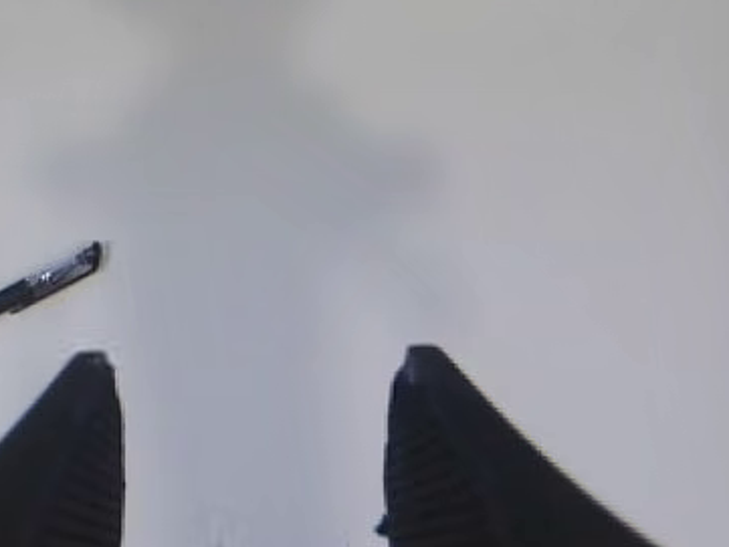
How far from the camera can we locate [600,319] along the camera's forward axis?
1.466ft

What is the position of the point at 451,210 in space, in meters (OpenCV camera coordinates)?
(0.039, -0.029, 0.459)

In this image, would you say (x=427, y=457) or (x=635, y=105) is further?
(x=635, y=105)

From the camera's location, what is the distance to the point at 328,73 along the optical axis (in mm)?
472

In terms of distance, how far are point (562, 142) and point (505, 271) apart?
0.065m

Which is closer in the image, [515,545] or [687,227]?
[515,545]

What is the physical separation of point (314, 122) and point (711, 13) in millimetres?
188

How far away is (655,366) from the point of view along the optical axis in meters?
0.443

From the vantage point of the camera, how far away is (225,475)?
445mm

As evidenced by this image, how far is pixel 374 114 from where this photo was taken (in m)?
0.468

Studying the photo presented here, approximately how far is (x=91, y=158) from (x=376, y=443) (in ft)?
0.623

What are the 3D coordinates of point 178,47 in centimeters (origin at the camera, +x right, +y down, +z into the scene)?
(-9.2, -11.2, 47.8)

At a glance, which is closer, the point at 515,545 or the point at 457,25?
the point at 515,545

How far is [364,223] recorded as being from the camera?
1.507 feet

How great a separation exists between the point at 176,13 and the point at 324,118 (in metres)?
0.095

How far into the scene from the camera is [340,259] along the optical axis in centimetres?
45.7

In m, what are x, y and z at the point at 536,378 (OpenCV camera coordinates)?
(0.073, 0.044, 0.444)

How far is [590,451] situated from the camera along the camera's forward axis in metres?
0.439

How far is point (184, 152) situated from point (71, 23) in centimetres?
9.4

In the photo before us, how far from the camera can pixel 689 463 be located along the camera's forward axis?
43.6cm

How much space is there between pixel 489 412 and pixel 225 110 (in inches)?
15.36
